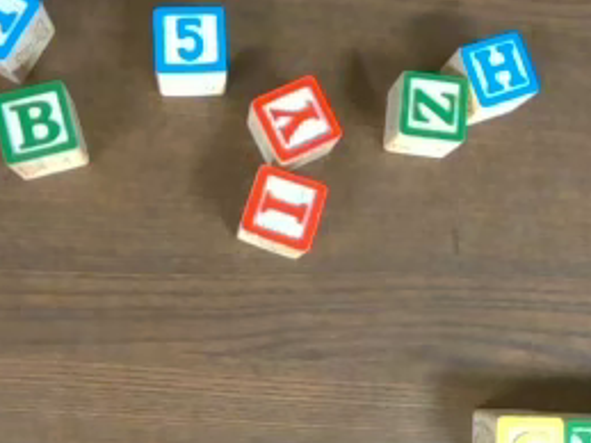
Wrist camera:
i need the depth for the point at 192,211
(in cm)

33.9 cm.

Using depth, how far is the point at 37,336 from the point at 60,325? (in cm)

1.1 cm.

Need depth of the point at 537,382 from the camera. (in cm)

34.5 cm.

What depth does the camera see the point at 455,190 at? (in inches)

14.0 in.

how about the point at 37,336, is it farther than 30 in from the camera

Nope.

